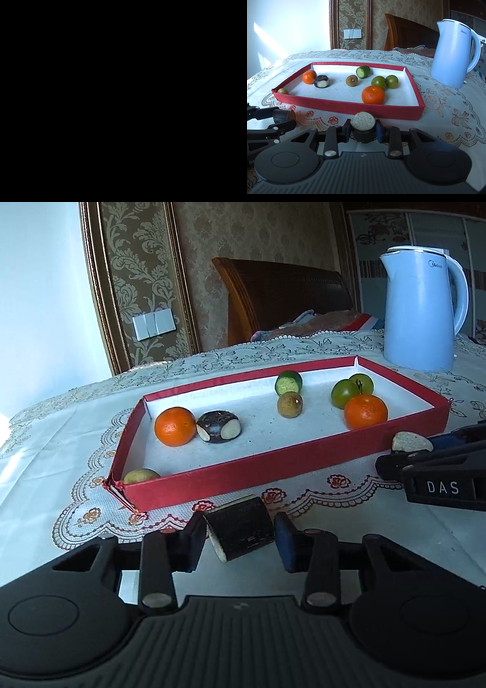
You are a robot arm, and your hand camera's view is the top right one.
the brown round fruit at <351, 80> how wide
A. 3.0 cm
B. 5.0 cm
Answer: A
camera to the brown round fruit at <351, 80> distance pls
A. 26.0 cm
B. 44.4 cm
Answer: A
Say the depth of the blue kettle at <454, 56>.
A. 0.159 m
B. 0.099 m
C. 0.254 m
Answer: C
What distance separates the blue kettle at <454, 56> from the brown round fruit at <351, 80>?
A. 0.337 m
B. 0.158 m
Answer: A
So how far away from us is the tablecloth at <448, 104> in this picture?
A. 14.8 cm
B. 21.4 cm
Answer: B
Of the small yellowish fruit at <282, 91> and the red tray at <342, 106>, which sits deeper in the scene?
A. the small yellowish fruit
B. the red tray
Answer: A
